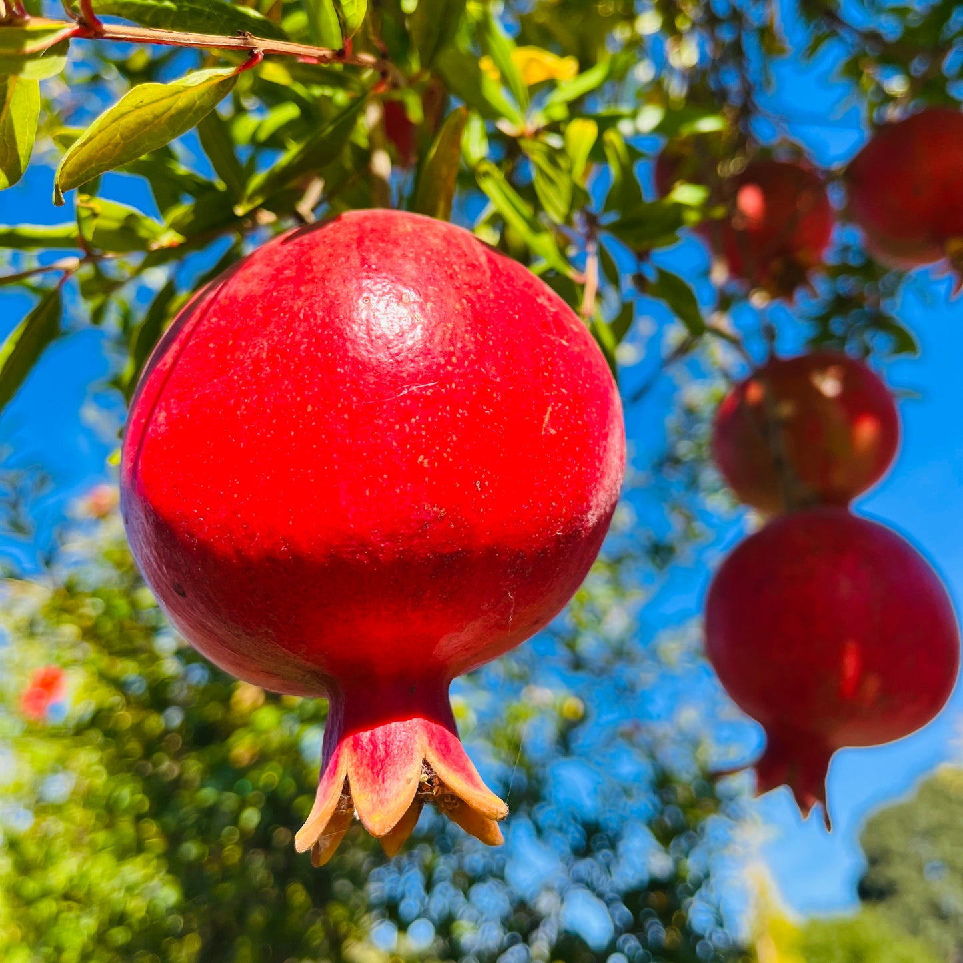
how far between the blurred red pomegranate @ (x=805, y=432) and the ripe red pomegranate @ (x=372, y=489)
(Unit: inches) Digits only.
11.8
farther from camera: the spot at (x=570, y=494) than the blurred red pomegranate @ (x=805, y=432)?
No.
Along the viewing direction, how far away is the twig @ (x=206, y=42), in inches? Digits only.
9.4
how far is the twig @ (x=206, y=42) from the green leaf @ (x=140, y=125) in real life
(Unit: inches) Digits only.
0.8
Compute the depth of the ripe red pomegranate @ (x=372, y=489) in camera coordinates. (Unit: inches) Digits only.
9.8
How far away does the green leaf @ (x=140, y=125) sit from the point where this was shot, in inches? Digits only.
9.8
